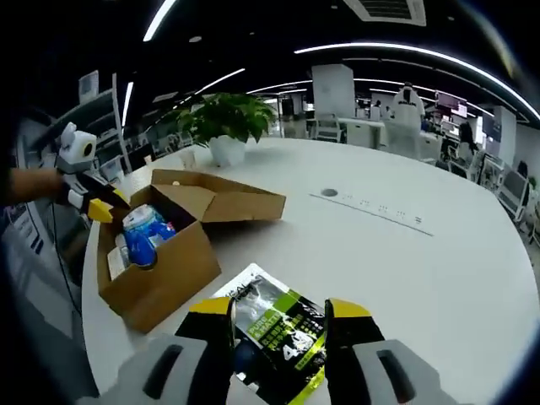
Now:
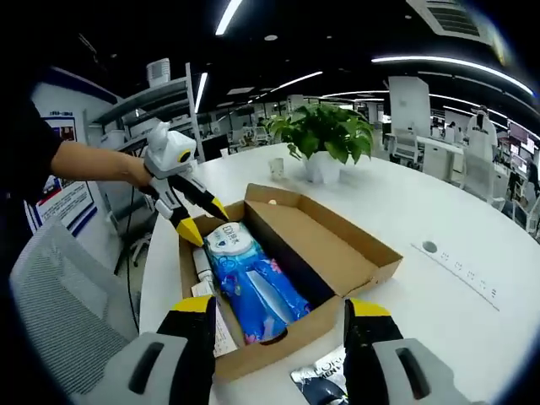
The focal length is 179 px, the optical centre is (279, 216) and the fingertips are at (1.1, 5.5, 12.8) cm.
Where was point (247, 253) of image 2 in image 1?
[149, 222]
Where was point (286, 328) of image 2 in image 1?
[155, 249]
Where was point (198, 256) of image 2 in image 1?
[118, 238]
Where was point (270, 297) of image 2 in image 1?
[158, 243]
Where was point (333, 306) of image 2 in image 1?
[198, 232]
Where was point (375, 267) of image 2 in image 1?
[254, 208]
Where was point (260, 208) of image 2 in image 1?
[163, 188]
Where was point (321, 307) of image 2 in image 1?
[182, 229]
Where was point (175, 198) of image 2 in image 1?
[84, 187]
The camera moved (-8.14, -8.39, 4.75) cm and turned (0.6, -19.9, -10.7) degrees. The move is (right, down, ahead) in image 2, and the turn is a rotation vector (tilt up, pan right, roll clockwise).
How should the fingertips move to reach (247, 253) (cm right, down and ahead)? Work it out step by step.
Same point in image 1: (149, 222)
Lens distortion: too large to triangulate
Depth ≈ 28.2 cm
Right of the camera ≈ -5.1 cm
Down from the camera ≈ 6.0 cm
Offset = (right, down, depth) − fingertips = (-5.1, 6.0, 28.2) − (1.1, 5.5, 12.8) = (-6.2, 0.5, 15.4) cm
If I closed now, would that point be between the fingertips? no
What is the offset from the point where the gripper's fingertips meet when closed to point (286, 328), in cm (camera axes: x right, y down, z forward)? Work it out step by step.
Same point in image 1: (155, 249)
Lens distortion: too large to triangulate
Depth ≈ 13.9 cm
Right of the camera ≈ 0.6 cm
Down from the camera ≈ 10.1 cm
Offset = (right, down, depth) − fingertips = (0.6, 10.1, 13.9) − (1.1, 5.5, 12.8) = (-0.5, 4.6, 1.1) cm
If I closed now, would that point be between the fingertips? no
